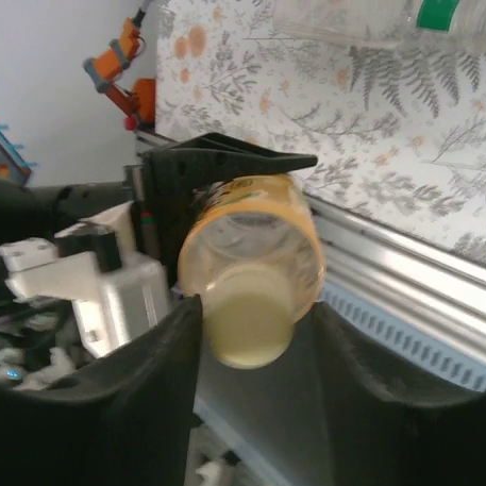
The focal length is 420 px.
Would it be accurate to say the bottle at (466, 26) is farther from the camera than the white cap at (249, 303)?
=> Yes.
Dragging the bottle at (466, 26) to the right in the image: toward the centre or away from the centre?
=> Away from the centre.
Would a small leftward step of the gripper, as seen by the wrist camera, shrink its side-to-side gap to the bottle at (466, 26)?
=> No.
